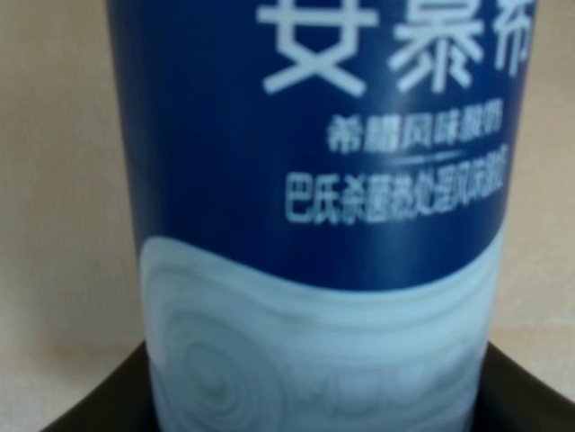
<question>What is the true 3D distance from the spot at column 269, row 331 to the spot at column 405, row 403? Measure in m. A rough figure will do. Digits only.</question>
<answer>0.02</answer>
<question>Compute the depth of the spot at column 269, row 331 in camera coordinates. Measure in m. A rough figure will do. Digits only.</question>
<answer>0.07</answer>
<question>does the bottle at column 314, row 217 sit further than 0.15 meters away from the lens
Return a boolean.</question>
<answer>False</answer>
<question>depth from camera for the spot at column 296, row 308
Measure in m. A rough figure will do. Digits only.</question>
<answer>0.06</answer>
